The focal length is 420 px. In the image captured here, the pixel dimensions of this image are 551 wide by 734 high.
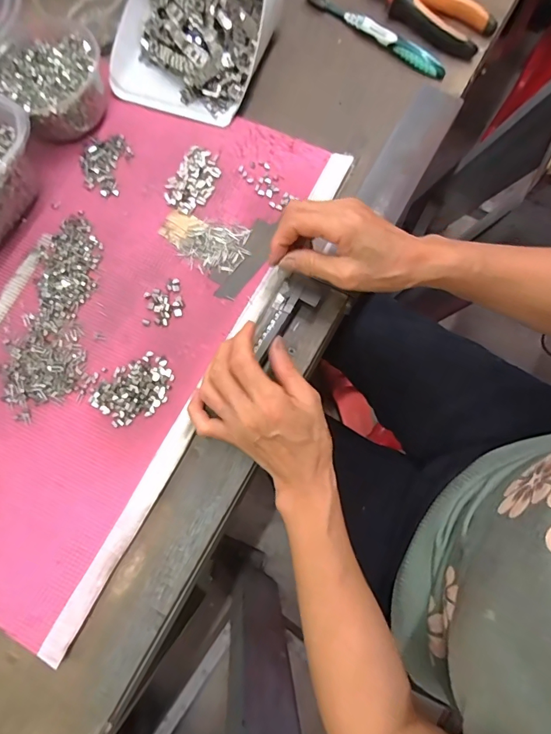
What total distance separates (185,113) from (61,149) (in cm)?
13.9

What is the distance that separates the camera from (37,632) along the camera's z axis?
0.333 m

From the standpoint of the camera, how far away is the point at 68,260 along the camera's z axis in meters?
0.412

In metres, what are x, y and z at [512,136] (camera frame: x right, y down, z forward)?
(0.425, -0.416, 0.788)

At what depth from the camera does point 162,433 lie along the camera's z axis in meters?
0.376

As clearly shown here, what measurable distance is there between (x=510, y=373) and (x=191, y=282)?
39.6cm

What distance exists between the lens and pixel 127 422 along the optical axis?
0.375 meters

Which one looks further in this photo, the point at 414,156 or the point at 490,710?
the point at 414,156

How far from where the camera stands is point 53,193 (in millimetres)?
439

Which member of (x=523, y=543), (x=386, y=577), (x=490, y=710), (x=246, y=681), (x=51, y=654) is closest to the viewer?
(x=490, y=710)

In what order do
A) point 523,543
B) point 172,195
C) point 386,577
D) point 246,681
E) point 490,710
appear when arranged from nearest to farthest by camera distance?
point 490,710 < point 523,543 < point 172,195 < point 386,577 < point 246,681

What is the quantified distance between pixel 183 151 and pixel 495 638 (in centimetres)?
48.2

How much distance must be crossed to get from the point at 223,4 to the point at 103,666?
629 mm

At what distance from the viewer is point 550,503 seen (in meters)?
0.284

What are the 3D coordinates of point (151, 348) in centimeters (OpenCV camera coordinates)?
(-11.7, -1.8, 39.3)

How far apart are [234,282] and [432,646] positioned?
0.389 metres

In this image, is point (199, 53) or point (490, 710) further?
point (199, 53)

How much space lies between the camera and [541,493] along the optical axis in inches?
11.93

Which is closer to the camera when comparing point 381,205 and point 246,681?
point 381,205

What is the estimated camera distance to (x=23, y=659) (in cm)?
34.2

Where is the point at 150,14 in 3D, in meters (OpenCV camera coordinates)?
(-0.138, -0.388, 0.467)

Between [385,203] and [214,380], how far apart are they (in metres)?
0.254

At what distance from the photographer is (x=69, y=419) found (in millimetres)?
380
